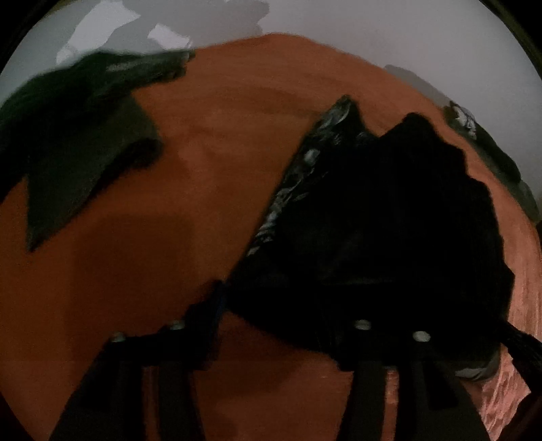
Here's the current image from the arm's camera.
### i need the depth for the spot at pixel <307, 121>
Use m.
Roughly 0.195 m

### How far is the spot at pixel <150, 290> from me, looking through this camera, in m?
Roughly 0.105 m

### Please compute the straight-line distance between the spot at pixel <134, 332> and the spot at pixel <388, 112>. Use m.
Roughly 0.423 m

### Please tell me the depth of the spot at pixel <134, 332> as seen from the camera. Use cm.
Roughly 9.1 cm

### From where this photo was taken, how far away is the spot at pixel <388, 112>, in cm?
Roughly 27.1 cm

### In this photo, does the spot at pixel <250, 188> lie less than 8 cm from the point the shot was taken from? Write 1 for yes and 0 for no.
0

